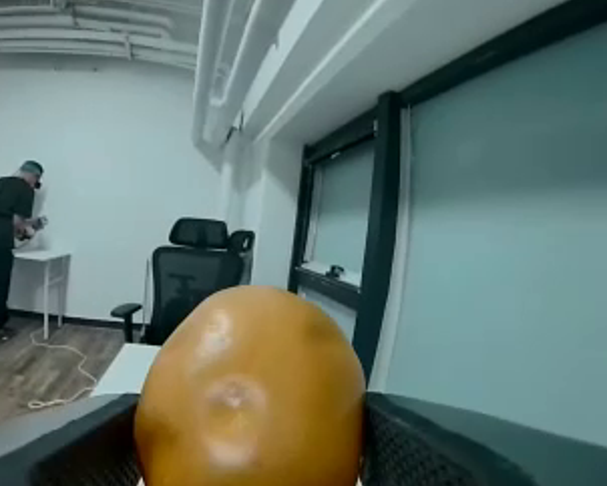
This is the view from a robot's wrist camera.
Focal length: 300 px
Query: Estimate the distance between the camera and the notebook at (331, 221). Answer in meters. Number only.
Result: not in view
Query: Point to an orange, then give the depth in meters.
Result: (250, 420), 0.06 m
Query: In the actual world, the spot at (111, 111) is how far from the spot at (216, 49)? Answer in meters. Number only.
Result: 1.99
